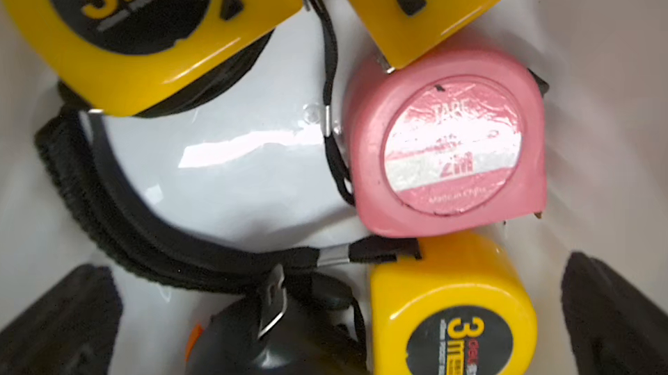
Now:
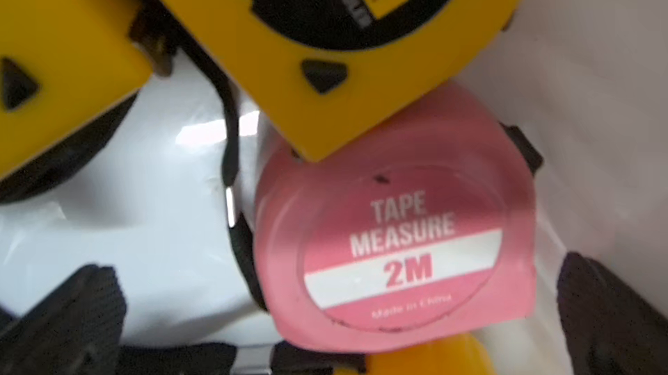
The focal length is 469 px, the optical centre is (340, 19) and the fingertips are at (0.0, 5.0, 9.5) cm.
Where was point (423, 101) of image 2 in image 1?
[468, 31]
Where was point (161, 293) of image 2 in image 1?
[262, 203]
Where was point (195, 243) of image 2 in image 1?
[293, 160]
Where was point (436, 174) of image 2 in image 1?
[476, 87]
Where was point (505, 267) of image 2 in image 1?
[524, 166]
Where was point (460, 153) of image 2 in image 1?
[491, 74]
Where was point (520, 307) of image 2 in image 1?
[535, 203]
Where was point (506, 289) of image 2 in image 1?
[525, 185]
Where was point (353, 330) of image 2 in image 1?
[415, 213]
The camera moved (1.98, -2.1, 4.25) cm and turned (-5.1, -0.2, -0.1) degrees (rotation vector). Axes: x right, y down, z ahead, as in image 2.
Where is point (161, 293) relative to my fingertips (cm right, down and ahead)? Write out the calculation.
In image 1: (262, 203)
Lens distortion: small
Without the rotation = (262, 203) rotated by (5.1, 0.2, 0.1) degrees = (266, 156)
Disparity in y = 156 - 293 = -137 px
Pixels from centre = 156 - 19 = 137 px
Depth = (focal length * move down - pixels from centre * move ahead) / disparity = (469 * (-2.1) - 137 * 4.25) / (-137) = (-984.9 - 582.25) / (-137) = -1567.15 / (-137) = 11.4 cm
Right of the camera ≈ -4.4 cm
Down from the camera ≈ 6.2 cm
From the fingertips = (right, down, depth) - fingertips = (-4.4, 6.2, 11.4) - (0.0, 5.0, 9.5) = (-4.4, 1.2, 1.9) cm
Between the fingers? no
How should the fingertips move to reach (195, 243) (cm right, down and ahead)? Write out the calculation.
In image 1: (293, 160)
Lens distortion: small
Without the rotation = (293, 160) rotated by (5.1, 0.2, 0.1) degrees = (295, 115)
Disparity in y = 115 - 243 = -128 px
Pixels from centre = 115 - 19 = 96 px
Depth = (focal length * move down - pixels from centre * move ahead) / disparity = (469 * (-2.1) - 96 * 4.25) / (-128) = (-984.9 - 408) / (-128) = -1392.9 / (-128) = 10.9 cm
Right of the camera ≈ -3.4 cm
Down from the camera ≈ 4.9 cm
From the fingertips = (right, down, depth) - fingertips = (-3.4, 4.9, 10.9) - (0.0, 5.0, 9.5) = (-3.4, -0.1, 1.4) cm
Between the fingers? maybe
